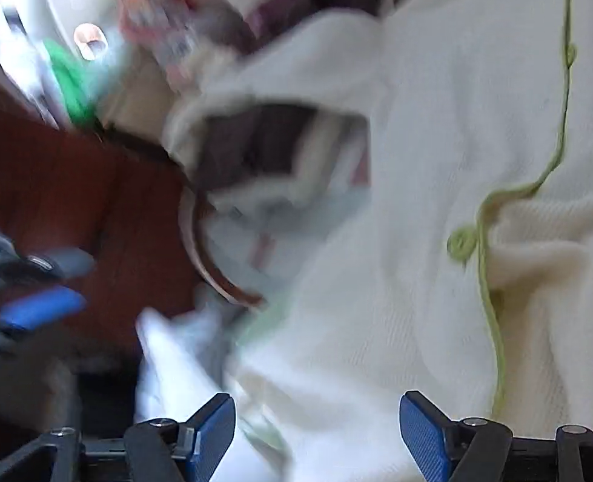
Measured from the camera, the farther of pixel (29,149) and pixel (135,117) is pixel (135,117).
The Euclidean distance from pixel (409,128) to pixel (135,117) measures 78 cm.
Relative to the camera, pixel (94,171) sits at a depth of 79 cm.
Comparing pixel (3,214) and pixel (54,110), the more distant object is pixel (54,110).
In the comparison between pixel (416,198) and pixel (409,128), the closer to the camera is pixel (416,198).
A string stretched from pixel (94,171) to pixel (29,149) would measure 14 cm.
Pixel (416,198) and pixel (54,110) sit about 92 cm from each other.
